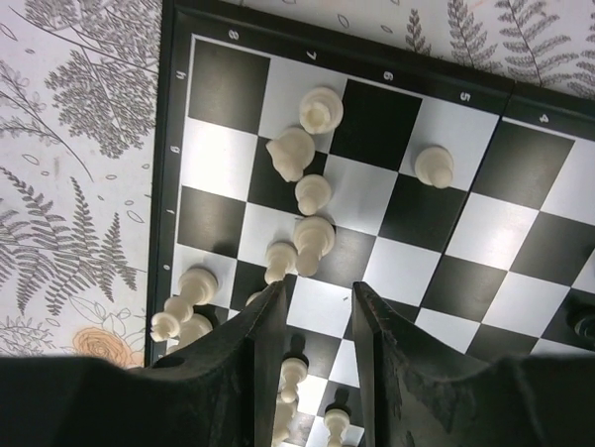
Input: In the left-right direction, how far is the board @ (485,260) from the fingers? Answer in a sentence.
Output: The TCP must translate sideways to align with the board @ (485,260), by 79mm to the right.
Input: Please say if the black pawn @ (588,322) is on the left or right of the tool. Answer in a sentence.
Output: To grasp the black pawn @ (588,322), the jaws have to slide right.
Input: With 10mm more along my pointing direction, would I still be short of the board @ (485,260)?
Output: yes
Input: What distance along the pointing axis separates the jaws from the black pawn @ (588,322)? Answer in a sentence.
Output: The approach depth from the fingertips to the black pawn @ (588,322) is about 7mm.
